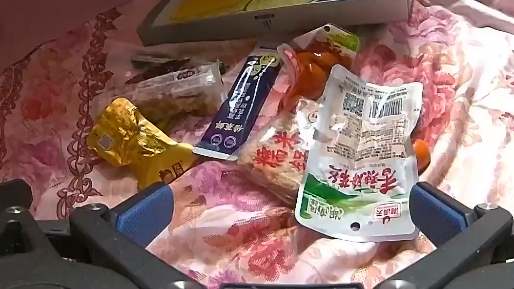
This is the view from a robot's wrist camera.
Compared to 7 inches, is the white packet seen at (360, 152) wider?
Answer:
No
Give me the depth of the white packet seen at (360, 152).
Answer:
About 11.7 inches
